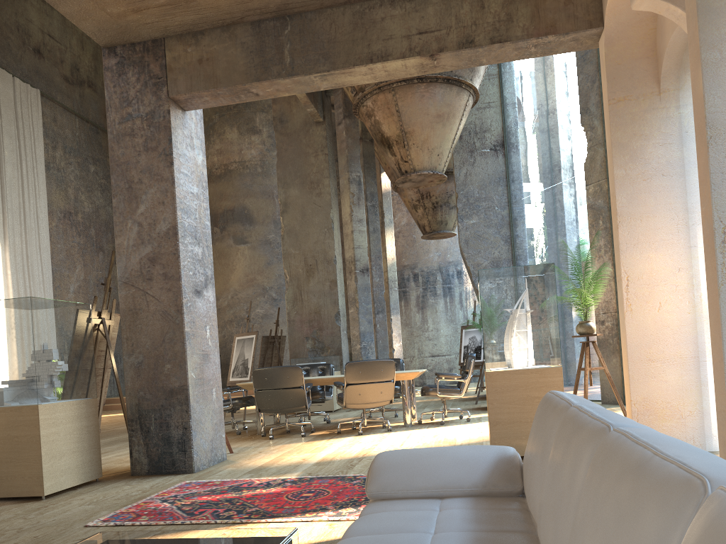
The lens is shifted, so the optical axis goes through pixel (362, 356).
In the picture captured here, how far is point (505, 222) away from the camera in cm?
1126

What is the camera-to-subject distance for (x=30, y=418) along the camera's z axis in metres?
4.71

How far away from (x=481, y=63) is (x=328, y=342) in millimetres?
7632

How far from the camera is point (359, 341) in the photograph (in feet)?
37.3

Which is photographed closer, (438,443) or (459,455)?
(459,455)

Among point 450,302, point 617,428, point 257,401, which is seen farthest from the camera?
point 450,302

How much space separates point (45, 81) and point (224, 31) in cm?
1469

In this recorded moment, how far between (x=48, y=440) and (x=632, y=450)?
15.7 feet

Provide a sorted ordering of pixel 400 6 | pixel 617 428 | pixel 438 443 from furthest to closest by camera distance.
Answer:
pixel 438 443
pixel 400 6
pixel 617 428

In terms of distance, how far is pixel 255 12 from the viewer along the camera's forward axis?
17.1 feet

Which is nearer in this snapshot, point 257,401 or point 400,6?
point 400,6

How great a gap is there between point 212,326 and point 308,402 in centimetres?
212

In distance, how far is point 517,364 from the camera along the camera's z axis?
32.9 meters

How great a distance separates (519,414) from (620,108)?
252cm

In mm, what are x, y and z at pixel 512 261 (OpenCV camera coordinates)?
(2704, -1705, 11234)

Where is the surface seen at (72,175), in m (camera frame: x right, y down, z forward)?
(-8.38, -5.22, 17.98)

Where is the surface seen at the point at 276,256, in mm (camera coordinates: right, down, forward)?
(-2709, -3151, 19595)

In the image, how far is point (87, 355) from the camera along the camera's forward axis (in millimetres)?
52448

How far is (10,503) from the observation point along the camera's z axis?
184 inches

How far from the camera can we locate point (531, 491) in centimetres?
189

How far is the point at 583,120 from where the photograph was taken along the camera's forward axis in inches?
358

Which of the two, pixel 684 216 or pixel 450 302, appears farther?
pixel 450 302

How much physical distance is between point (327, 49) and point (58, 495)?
422 centimetres
